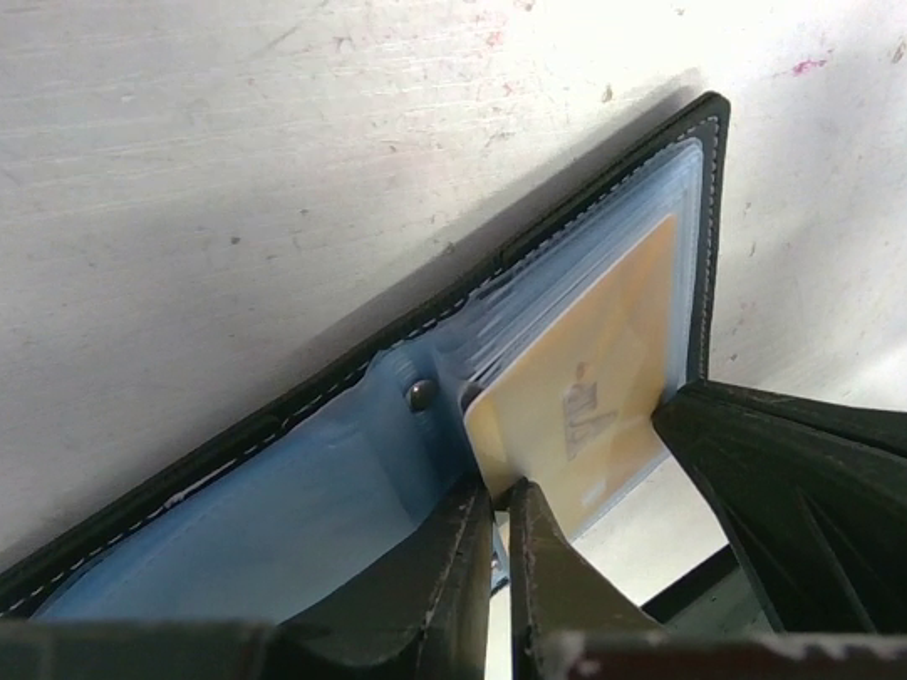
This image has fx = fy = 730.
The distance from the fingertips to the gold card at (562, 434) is 2.1 centimetres.
